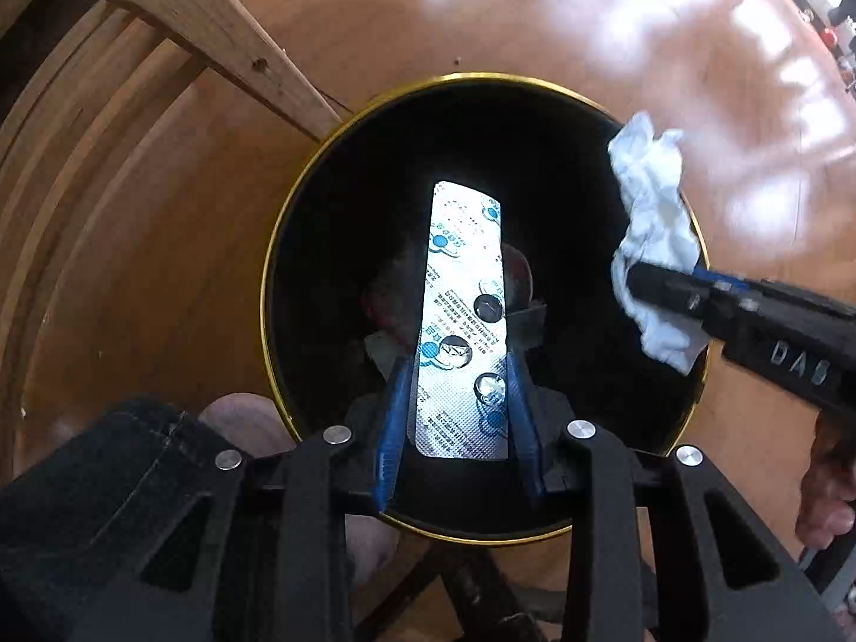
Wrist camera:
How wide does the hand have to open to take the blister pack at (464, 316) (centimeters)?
3.0
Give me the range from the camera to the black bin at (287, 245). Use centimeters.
15.5
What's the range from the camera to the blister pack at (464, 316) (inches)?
5.0
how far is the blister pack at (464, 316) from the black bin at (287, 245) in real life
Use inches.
3.5
